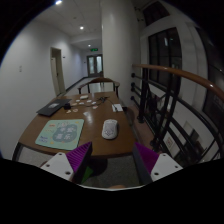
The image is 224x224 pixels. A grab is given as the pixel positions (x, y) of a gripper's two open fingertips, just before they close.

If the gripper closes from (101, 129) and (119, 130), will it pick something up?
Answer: Yes

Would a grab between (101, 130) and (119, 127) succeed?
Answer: Yes

